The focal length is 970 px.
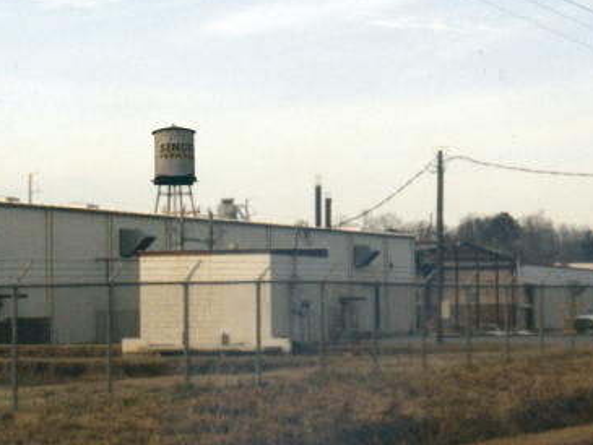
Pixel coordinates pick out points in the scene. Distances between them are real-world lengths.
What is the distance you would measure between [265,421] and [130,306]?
109ft

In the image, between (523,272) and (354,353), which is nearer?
(354,353)

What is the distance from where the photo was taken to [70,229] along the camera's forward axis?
143ft

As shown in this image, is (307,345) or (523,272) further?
(523,272)

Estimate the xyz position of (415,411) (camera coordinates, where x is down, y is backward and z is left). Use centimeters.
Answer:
(306, -1591, -191)

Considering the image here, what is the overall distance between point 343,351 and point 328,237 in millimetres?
25482

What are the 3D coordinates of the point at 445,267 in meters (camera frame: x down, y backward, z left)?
(3.05, -67.35, -10.12)

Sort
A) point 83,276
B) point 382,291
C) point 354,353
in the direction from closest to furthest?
point 354,353 → point 83,276 → point 382,291

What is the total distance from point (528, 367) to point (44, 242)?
25975 millimetres

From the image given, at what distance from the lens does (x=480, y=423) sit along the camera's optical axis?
16508mm

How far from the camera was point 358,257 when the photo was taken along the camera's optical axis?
5780cm

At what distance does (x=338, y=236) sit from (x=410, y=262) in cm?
877

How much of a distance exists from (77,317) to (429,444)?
98.8ft

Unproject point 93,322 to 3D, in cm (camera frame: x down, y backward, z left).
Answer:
(458, -4388, 929)

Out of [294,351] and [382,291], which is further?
[382,291]

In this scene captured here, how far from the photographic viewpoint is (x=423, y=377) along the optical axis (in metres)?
18.6

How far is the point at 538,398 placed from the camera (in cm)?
1863

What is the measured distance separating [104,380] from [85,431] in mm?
8135

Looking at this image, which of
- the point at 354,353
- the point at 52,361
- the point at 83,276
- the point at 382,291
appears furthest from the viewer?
the point at 382,291

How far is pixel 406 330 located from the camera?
188ft

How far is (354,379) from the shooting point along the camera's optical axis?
58.3ft

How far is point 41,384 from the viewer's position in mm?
20651

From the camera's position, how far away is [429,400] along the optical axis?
16801 millimetres
